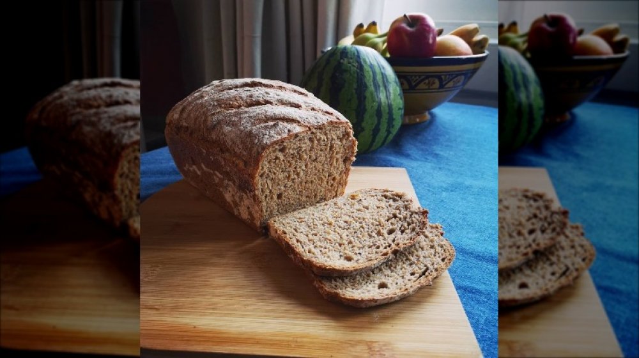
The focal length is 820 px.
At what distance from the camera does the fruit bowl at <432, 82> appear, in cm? Maybe 153.9 centimeters.
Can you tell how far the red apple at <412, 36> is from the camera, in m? It's about 1.458 meters away.
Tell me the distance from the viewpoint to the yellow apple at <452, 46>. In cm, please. Roughly 150.6 centimeters.
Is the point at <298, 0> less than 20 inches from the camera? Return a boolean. False
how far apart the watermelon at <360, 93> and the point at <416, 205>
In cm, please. Roughly 24.4 centimeters.
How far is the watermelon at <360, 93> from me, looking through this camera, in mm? It's about 1492 millimeters away.
